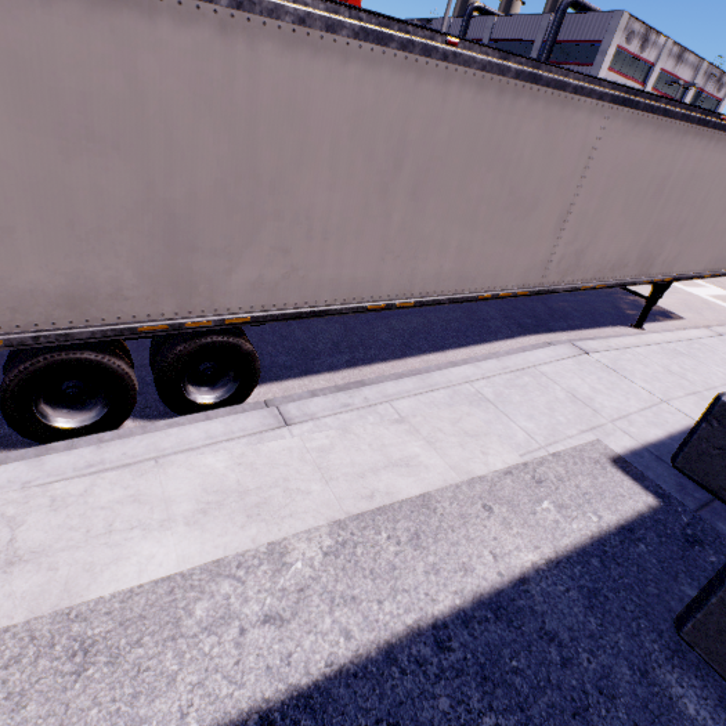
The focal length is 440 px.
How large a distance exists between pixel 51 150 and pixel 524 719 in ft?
15.3

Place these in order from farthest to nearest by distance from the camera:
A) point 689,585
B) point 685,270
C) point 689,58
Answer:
point 689,58 → point 685,270 → point 689,585

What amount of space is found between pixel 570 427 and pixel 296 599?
12.7 ft

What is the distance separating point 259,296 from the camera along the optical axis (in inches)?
175

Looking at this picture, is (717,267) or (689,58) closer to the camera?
(717,267)

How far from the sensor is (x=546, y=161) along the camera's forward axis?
17.7 feet

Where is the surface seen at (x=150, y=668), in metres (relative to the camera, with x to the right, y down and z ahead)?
(-1.11, 1.57, 2.37)

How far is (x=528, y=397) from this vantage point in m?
5.75

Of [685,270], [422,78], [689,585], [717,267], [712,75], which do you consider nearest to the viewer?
[689,585]

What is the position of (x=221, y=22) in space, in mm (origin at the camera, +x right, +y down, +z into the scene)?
(-1027, -2483, 3075)

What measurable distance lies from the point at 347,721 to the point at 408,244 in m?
4.21

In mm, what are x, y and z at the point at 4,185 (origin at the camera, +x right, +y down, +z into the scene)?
(-2503, -1246, 2999)

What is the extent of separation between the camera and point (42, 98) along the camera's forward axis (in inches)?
112

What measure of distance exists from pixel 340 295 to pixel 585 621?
359 centimetres

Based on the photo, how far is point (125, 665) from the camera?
92.9 inches

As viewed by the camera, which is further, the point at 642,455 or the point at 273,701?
the point at 642,455

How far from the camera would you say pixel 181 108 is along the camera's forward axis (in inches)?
128

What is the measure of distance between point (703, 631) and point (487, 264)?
4.25 m

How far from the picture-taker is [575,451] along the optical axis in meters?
4.92

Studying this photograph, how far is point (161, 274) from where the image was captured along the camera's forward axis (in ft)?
12.7

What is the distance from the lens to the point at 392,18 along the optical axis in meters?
3.63

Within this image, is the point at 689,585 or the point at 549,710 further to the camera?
the point at 689,585

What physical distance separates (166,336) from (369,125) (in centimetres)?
294
